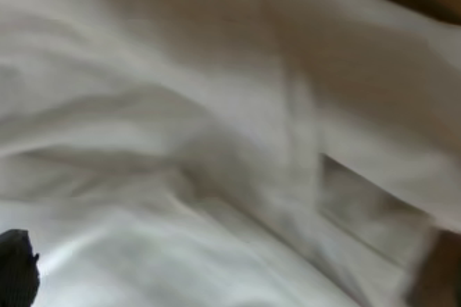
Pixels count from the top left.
### From fingertips to the white fabric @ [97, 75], what's the distance in cm? Return JSON.
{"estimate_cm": 10.1}

